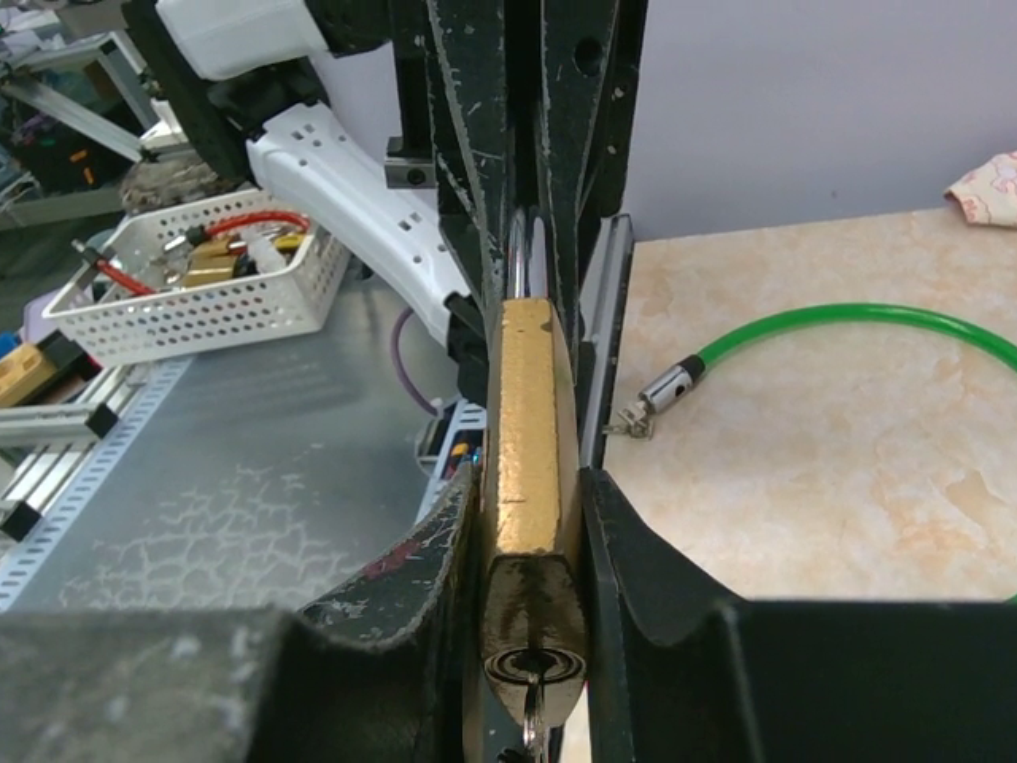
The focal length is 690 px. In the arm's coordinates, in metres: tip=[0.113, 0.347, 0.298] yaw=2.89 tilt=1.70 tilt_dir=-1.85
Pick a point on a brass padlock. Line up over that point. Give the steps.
Brass padlock: at (526, 398)
Where the gripper would land: (546, 481)
Gap right in the picture ≈ 0.007 m (as if seen from straight overhead; perspective puts the point's pixel left of the landing spot)
Gap up in the picture ≈ -0.020 m (as if seen from straight overhead; perspective puts the point's pixel above the landing spot)
Picture right, in the arm's axes = (cos(yaw), sin(yaw)) = (cos(2.89), sin(2.89)) = (-0.969, 0.249)
Picture up, in the arm's axes = (-sin(yaw), cos(yaw)) = (-0.249, -0.969)
Move = gap right * picture right + gap up * picture up = 0.007 * (-0.969, 0.249) + (-0.020) * (-0.249, -0.969) = (-0.002, 0.021) m
Goal = tip + move = (0.113, 0.347) + (-0.002, 0.021) = (0.111, 0.368) m
Length of the move = sqrt((-0.002)^2 + 0.021^2) = 0.021 m
Already lined up (within 0.02 m)? 0.021 >= 0.02, so no
